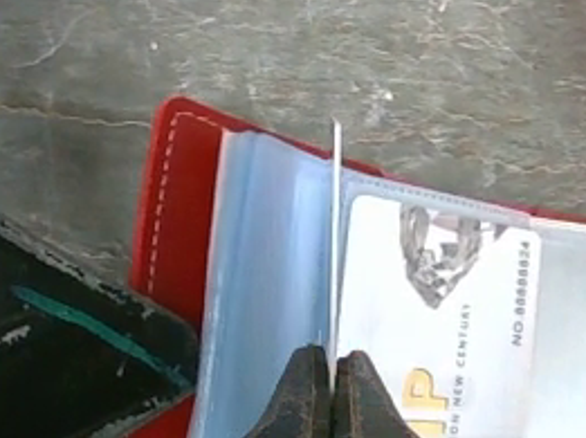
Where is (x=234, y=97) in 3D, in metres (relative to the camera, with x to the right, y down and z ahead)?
(-0.014, -0.029, 0.217)

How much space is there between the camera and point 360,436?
104 millimetres

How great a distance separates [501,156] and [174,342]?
0.103 meters

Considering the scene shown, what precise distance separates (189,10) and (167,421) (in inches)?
4.08

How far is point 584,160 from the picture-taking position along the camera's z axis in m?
0.222

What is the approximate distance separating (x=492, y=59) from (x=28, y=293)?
0.445ft

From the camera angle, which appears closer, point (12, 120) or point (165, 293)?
point (165, 293)

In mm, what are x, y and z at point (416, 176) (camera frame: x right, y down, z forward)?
(31, -10, 217)

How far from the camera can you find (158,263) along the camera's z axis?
0.554 ft

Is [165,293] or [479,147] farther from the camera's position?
[479,147]

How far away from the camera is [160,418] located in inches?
6.53

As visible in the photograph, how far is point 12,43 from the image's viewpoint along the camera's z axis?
8.45 inches

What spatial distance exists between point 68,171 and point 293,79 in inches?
2.29

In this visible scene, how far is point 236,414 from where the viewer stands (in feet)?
0.536

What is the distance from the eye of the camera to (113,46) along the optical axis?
0.217 m

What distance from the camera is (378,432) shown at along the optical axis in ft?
0.346

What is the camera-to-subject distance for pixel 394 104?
22.0 cm

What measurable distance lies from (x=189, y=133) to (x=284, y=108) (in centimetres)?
4.9

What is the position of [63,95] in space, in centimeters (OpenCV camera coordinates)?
(-5.4, -2.9, 21.4)

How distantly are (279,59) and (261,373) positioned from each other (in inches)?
3.42
